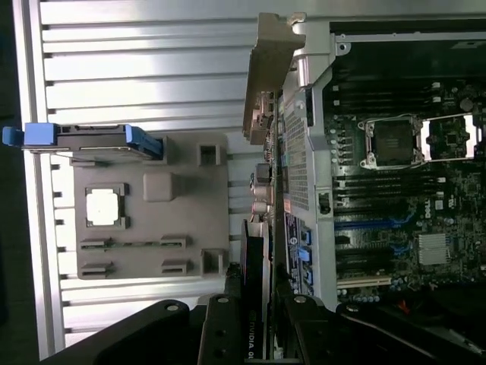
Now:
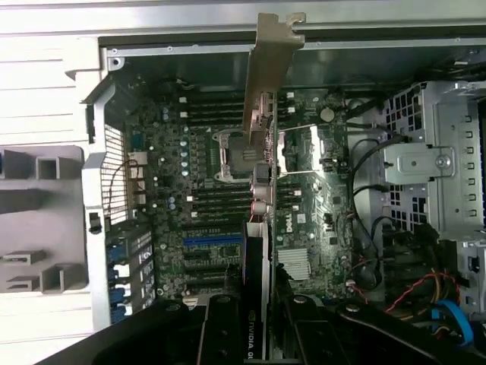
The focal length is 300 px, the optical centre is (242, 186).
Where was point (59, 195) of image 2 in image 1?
[204, 181]
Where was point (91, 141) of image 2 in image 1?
[309, 124]
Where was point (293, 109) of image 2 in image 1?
[439, 99]
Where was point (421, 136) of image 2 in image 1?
out of view
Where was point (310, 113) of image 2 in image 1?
[448, 103]
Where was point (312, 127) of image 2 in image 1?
[466, 116]
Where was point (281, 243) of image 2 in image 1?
[420, 229]
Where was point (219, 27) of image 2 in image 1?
[358, 18]
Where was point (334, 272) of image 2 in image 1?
[468, 257]
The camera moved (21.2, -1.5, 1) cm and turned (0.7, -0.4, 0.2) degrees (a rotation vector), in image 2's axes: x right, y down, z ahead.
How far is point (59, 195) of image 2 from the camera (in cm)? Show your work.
Same point in image 1: (204, 181)
Lens distortion: small
With the camera's turn undone = (204, 181) rotated by (-0.7, 0.4, -0.2) degrees = (206, 185)
Parallax in x = 206 - 59 = 147 px
Pixels from centre = 206 - 242 = -36 px
Depth = (focal length × move right - pixels from centre × move ahead) / parallax = (300 × 21.2 - (-36) × 1) / 147 = (6360 - (-36)) / 147 = 6396 / 147 = 43.5 cm
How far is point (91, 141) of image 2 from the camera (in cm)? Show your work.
Same point in image 1: (309, 124)
Lens distortion: small
With the camera's turn undone = (309, 124) rotated by (-0.7, 0.4, -0.2) degrees = (311, 127)
Parallax in x = 311 - 91 = 220 px
Pixels from centre = 311 - 242 = 69 px
Depth = (focal length × move right - pixels from centre × move ahead) / parallax = (300 × 21.2 - 69 × 1) / 220 = (6360 - 69) / 220 = 6291 / 220 = 28.6 cm
